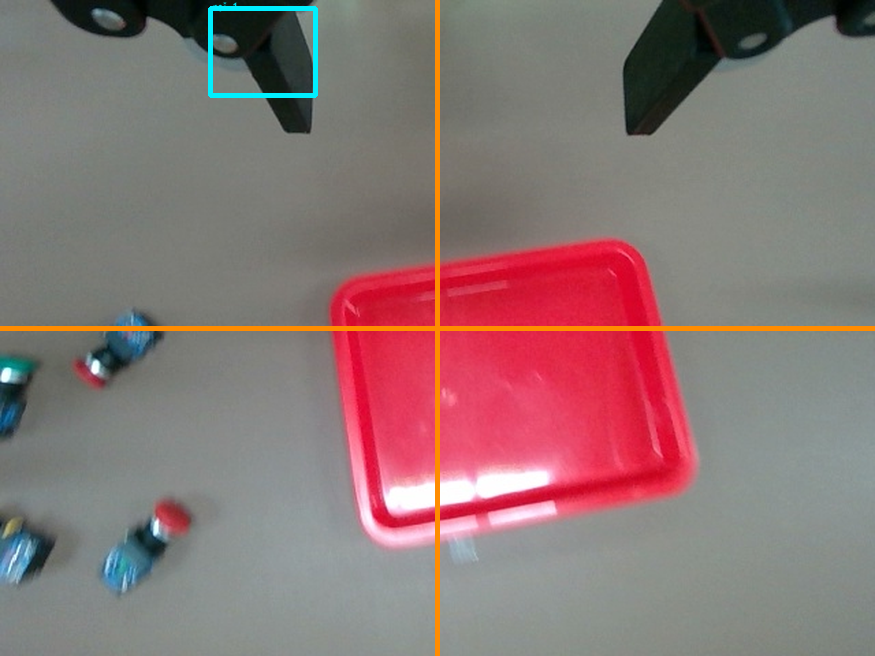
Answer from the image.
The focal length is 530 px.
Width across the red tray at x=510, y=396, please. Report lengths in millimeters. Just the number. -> 334
